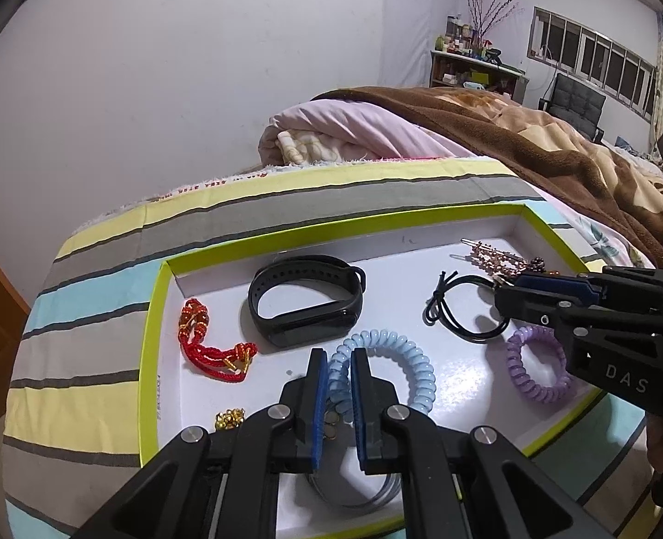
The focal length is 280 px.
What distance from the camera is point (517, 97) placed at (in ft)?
5.061

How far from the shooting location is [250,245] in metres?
0.164

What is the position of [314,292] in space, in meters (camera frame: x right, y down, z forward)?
(-0.011, 0.014, 0.172)

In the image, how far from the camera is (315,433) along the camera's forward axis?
0.072 m

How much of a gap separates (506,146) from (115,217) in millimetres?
691

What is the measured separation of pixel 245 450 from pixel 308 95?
1.491 meters

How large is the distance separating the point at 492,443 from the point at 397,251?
0.494 feet

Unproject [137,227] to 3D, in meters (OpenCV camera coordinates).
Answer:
(-0.192, -0.043, 0.230)

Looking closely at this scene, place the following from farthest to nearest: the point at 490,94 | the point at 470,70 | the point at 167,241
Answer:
the point at 470,70
the point at 490,94
the point at 167,241

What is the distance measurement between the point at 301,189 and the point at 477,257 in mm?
167

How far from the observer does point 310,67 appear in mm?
1134

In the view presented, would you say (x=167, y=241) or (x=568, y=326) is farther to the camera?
(x=167, y=241)

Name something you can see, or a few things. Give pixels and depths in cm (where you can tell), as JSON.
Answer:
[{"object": "green-rimmed tray", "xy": [149, 330], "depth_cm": 11.8}, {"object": "pale blue coil hair tie", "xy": [391, 367]}, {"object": "red cord bracelet", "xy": [211, 353]}, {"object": "black wristband", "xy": [306, 300]}]

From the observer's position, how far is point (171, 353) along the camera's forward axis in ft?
0.431

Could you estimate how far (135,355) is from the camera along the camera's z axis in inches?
5.48

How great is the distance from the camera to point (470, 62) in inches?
63.32

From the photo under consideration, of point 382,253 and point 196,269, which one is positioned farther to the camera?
point 382,253

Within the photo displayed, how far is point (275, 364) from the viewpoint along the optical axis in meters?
0.139
